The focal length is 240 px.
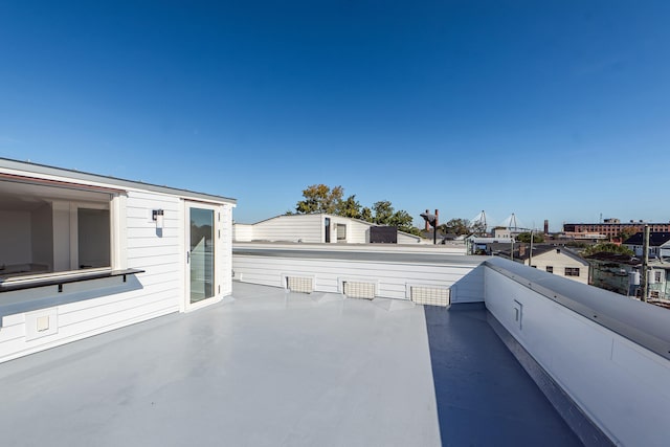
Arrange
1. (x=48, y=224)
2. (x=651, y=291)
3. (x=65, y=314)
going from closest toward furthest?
1. (x=65, y=314)
2. (x=48, y=224)
3. (x=651, y=291)

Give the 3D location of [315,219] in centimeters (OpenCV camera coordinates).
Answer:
(-82, -18, 1032)

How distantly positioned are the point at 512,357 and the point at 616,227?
6915 cm

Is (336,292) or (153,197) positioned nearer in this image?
(153,197)

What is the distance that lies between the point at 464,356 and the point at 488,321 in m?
1.29

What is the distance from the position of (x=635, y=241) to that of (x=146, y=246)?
40.2 metres

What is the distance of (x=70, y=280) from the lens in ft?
7.79

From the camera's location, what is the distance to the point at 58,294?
2.51m

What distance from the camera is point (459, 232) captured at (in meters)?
41.2

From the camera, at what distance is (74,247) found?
14.0 feet

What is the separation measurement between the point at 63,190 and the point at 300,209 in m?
18.8

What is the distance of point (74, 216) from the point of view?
425cm

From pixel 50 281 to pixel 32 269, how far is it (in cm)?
331

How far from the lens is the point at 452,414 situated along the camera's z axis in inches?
65.7

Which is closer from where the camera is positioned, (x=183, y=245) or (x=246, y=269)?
(x=183, y=245)

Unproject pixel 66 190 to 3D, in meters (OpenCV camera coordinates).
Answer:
(-3.11, -0.39, 2.83)

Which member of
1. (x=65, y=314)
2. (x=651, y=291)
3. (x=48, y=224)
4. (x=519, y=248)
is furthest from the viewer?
(x=519, y=248)

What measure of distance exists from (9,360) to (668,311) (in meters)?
5.01

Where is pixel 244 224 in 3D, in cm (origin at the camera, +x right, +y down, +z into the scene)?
(-418, 5, 1129)

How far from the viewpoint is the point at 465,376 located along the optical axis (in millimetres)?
2139

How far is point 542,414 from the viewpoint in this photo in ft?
5.47

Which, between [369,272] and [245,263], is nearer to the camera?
[369,272]

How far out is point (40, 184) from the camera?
235cm
